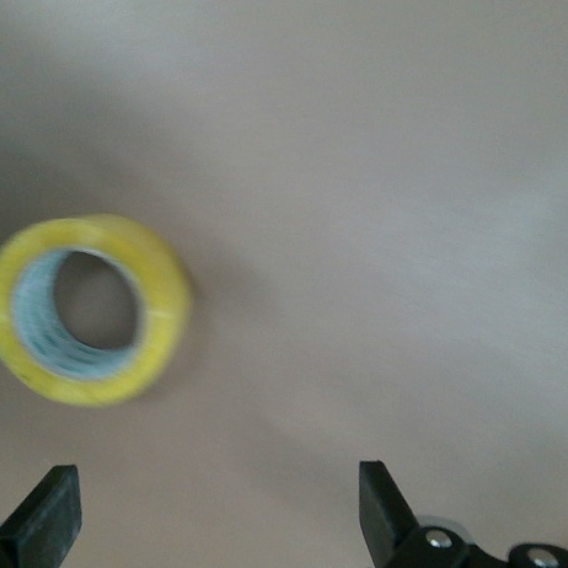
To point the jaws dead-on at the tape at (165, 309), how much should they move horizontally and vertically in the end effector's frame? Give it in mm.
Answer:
38 mm to the left; 40 mm up.
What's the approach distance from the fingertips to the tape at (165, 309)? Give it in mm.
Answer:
112 mm.
